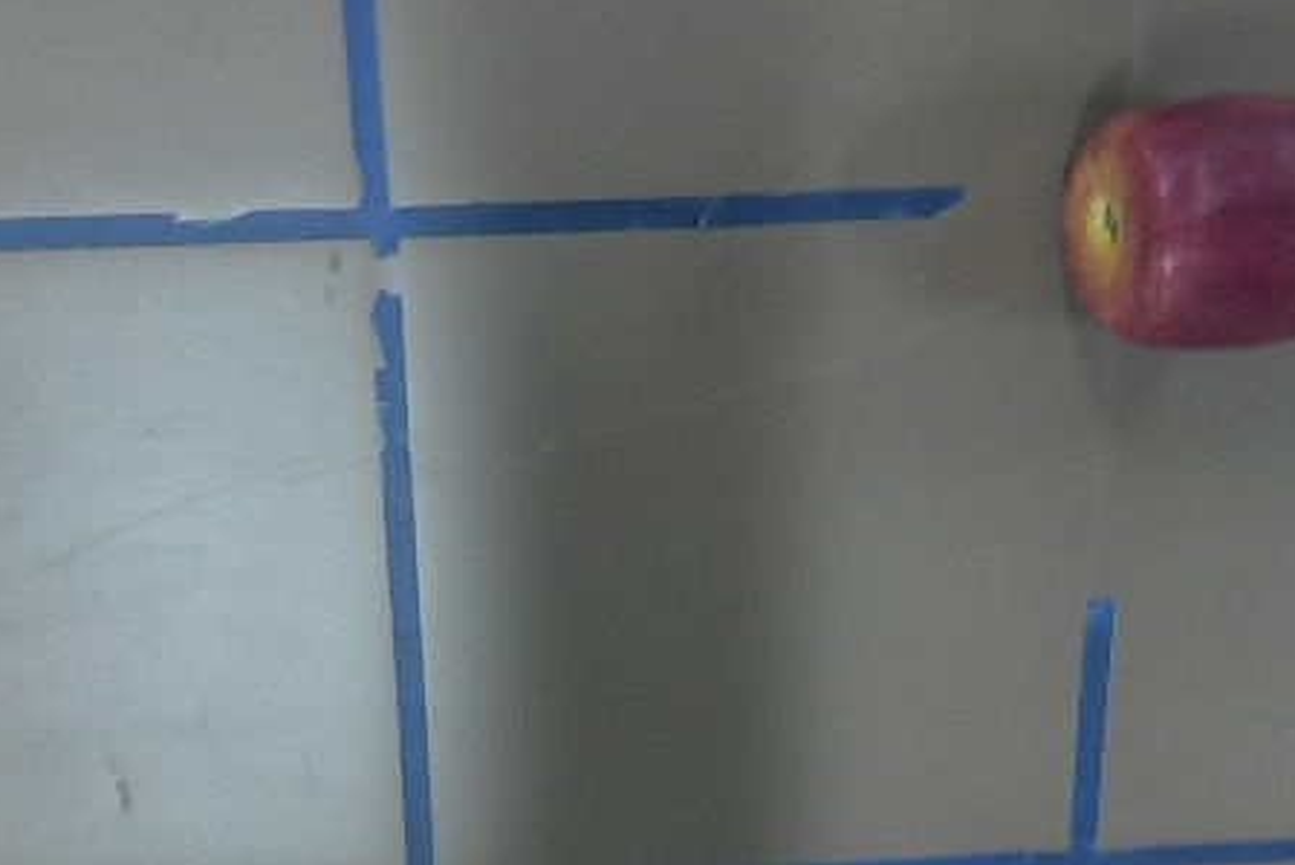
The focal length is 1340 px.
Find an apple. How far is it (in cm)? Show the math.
Position in the image: (1215, 224)
Edge pixels: (1216, 96), (1216, 345)
Size in pixels = 345 - 96 = 249 px
Actual size ≈ 6.9 cm
Distance from the camera = focal length * actual size / size in pixels = 1340 * 6.9 / 249 = 37.1 cm
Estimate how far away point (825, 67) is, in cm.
41.4
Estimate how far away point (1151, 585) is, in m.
0.463
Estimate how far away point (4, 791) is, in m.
0.467
